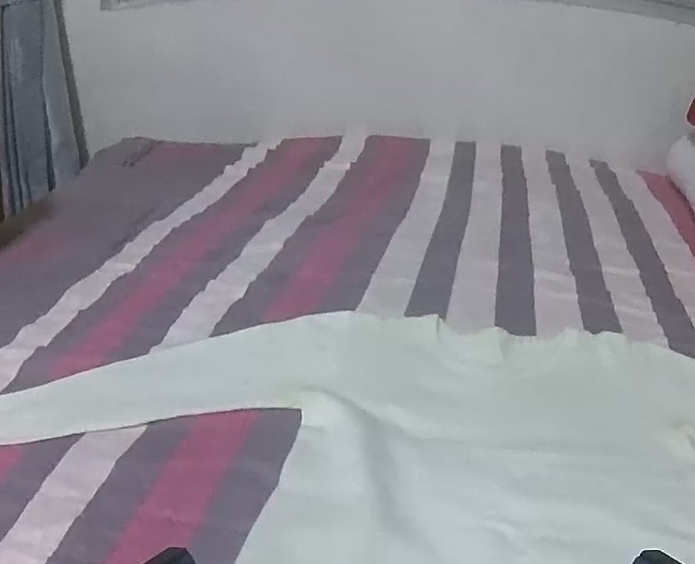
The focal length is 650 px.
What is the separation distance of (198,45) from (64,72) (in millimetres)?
364

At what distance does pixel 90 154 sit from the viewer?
1679mm

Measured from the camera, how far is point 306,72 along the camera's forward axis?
1521 millimetres

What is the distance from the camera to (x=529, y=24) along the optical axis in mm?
1379

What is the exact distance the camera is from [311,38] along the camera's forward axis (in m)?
1.485

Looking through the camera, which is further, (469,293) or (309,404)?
(469,293)

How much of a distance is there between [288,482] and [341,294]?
1.112 ft

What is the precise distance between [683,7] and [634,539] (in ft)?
4.455

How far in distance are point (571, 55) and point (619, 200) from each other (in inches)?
16.76

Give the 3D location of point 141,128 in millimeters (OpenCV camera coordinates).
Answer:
(-542, -418, 1641)

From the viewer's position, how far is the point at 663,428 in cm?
54.9

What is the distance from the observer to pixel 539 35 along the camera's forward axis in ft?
4.541

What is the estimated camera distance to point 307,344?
0.683 m

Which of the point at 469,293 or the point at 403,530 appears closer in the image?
the point at 403,530

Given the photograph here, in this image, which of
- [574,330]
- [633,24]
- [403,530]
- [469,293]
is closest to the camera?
[403,530]

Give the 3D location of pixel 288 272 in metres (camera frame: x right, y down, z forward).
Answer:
(-0.078, -0.014, 0.867)

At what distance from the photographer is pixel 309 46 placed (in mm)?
1494

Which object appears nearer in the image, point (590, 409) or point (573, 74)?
point (590, 409)

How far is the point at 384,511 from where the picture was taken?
464mm

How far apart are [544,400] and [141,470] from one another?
37.3cm

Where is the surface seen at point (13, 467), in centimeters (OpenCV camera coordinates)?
(-30.8, 15.3, 52.3)

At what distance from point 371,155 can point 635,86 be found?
633 millimetres

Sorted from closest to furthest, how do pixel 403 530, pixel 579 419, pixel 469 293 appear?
pixel 403 530, pixel 579 419, pixel 469 293
